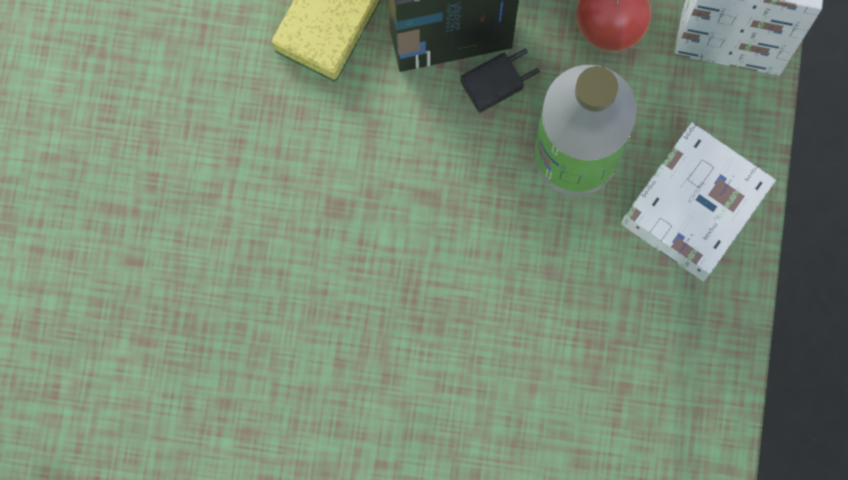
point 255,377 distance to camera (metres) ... 1.45
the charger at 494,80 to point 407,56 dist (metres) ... 0.07
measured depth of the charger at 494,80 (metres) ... 1.48
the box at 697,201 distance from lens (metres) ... 1.45
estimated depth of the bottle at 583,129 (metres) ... 1.33
